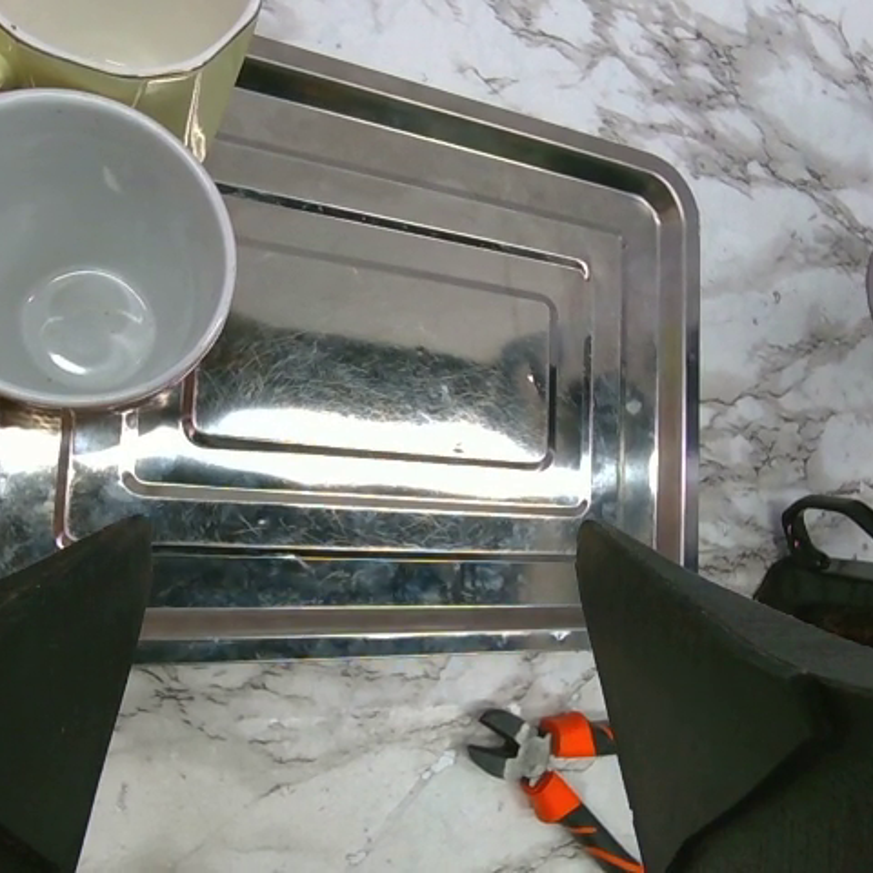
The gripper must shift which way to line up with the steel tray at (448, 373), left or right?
Right
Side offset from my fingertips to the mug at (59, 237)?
Left 10.8 centimetres
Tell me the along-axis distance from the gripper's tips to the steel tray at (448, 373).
16.0 centimetres
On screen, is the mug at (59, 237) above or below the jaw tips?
Above
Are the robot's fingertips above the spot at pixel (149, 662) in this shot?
Yes
